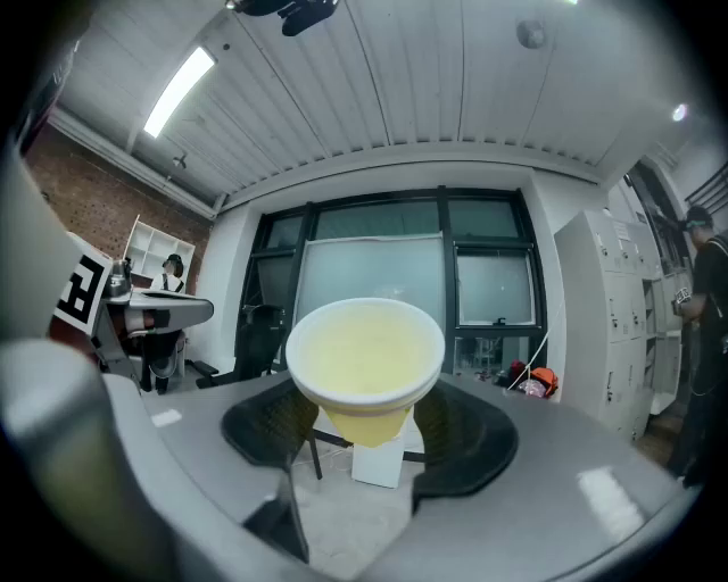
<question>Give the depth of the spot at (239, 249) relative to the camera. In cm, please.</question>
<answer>203.9 cm.</answer>
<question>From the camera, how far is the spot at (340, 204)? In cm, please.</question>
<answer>205.0 cm.</answer>
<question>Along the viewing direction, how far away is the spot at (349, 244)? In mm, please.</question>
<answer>1882 mm.</answer>
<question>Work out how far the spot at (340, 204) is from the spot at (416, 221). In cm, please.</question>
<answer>97.3 cm.</answer>
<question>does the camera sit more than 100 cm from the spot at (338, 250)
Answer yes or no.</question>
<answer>Yes.</answer>
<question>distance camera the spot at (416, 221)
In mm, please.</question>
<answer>1820 mm.</answer>
